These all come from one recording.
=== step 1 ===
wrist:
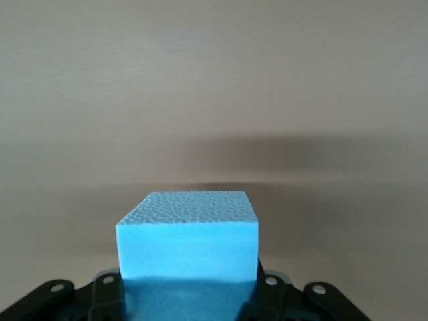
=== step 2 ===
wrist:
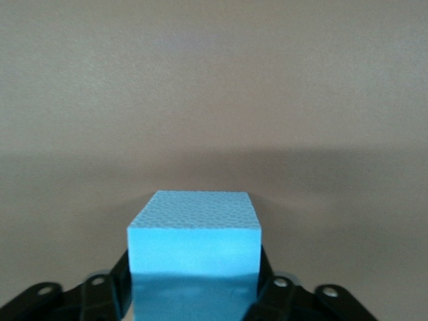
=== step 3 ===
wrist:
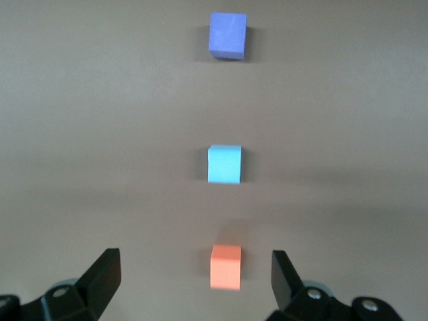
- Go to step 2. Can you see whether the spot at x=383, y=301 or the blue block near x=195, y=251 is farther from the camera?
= spot at x=383, y=301
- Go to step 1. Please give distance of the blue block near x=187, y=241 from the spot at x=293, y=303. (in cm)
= 5.0
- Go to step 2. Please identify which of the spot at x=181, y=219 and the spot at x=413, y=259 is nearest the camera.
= spot at x=181, y=219
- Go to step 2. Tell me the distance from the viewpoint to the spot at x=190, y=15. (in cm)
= 15.3
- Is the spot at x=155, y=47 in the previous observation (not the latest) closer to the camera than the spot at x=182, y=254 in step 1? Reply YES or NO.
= NO.
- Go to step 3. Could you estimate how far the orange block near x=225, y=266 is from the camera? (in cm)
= 51.4
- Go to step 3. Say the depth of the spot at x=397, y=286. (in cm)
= 54.5
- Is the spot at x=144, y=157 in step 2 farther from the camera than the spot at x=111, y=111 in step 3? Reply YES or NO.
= NO.
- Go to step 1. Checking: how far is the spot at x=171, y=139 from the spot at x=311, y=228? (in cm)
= 14.3
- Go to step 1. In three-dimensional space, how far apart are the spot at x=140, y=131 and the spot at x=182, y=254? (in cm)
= 13.2
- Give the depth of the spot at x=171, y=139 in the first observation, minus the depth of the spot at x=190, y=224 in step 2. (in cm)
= 9.4
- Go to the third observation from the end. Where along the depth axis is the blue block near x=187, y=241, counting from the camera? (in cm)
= 10.8
